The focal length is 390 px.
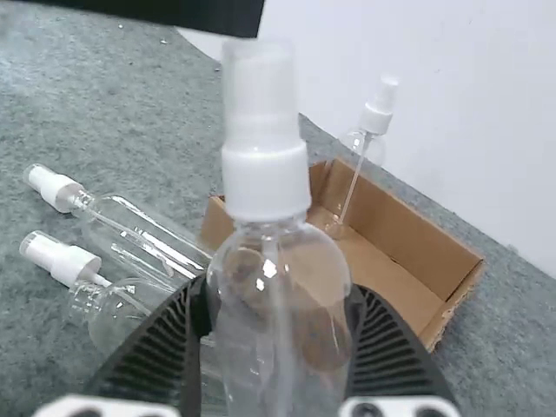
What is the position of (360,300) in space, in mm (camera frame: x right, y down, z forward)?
(22, 27, 115)

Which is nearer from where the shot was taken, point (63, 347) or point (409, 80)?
point (63, 347)

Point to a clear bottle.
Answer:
(278, 294)

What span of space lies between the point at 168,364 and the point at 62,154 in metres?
0.30

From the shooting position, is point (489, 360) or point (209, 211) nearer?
point (209, 211)

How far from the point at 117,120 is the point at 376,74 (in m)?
0.30

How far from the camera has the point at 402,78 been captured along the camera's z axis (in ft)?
1.52

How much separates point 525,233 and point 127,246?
0.41m

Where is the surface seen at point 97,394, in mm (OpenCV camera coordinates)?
(-37, 37, 77)

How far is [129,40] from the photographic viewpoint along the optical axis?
1.907ft

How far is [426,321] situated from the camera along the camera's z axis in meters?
0.32

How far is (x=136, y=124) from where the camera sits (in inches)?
16.07

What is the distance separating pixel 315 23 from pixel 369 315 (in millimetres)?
485

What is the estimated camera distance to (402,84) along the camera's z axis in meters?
0.47

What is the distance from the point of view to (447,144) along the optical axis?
0.46 metres

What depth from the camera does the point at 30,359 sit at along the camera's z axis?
0.660 feet

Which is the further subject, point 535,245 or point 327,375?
point 535,245

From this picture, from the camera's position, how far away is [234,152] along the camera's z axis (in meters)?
0.11
